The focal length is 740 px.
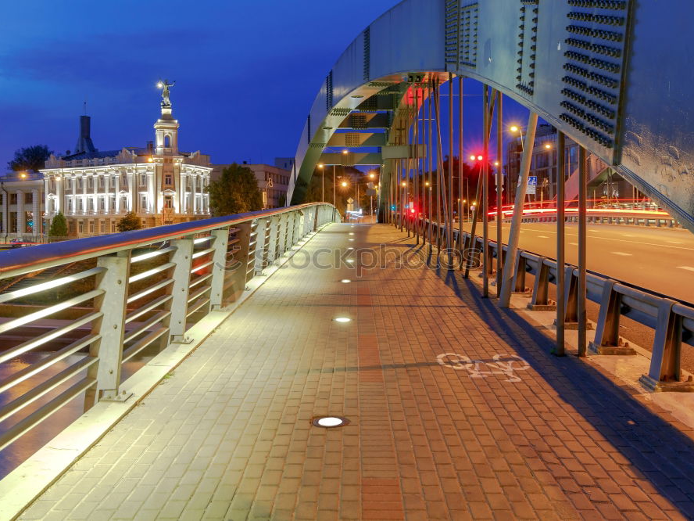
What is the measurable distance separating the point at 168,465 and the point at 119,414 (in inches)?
40.1

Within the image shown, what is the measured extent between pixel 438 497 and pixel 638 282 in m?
11.9

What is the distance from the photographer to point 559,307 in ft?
24.6

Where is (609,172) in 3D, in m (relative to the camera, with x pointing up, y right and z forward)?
(6.64, 19.80, 55.67)

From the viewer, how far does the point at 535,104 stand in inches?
275

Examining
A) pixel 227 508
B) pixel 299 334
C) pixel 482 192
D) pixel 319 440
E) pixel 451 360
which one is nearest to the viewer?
pixel 227 508

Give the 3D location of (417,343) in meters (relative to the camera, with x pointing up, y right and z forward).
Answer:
(-0.92, 0.78, 8.15)

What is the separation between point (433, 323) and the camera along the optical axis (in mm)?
9514

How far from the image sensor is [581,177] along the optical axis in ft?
23.1

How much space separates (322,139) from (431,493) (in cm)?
3819

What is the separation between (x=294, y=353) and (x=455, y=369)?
5.71 ft

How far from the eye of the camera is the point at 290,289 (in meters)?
13.1

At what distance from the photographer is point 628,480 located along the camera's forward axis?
4131mm

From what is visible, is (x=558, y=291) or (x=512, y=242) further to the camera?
(x=512, y=242)

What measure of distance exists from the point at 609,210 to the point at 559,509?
152 feet

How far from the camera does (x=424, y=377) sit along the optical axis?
21.5 feet

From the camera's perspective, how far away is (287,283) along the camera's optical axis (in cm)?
1413

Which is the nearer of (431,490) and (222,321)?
(431,490)

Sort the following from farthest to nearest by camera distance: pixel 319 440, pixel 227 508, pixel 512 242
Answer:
pixel 512 242 → pixel 319 440 → pixel 227 508

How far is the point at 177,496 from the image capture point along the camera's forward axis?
3.92 metres

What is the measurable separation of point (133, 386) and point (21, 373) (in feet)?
6.86

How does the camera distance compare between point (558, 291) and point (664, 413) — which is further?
point (558, 291)

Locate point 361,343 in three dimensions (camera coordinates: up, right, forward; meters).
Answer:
(-0.92, 0.16, 8.22)
